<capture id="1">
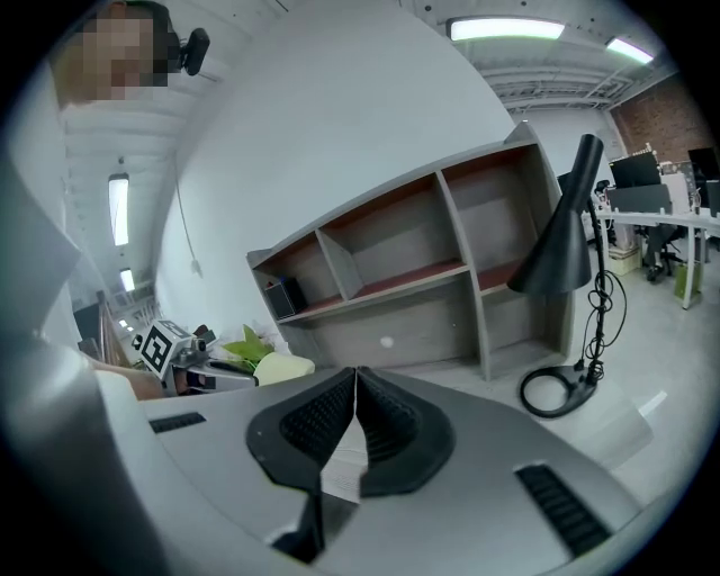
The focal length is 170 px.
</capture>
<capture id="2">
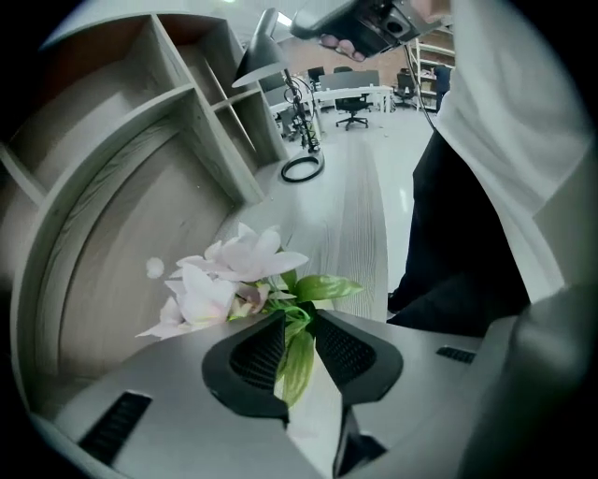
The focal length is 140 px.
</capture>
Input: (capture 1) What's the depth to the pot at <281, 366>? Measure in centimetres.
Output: Estimated at 24.0 cm.
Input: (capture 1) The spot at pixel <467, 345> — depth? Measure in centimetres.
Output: Somewhere near 50.0 cm.
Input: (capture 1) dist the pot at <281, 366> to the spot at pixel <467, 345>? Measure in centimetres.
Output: 55.6 cm
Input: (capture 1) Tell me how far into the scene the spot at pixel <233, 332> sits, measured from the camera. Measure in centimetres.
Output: It's roughly 111.1 cm from the lens.
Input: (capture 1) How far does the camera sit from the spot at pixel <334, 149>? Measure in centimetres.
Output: That's 47.3 cm.
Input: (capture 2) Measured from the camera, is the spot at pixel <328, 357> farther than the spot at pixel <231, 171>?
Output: No
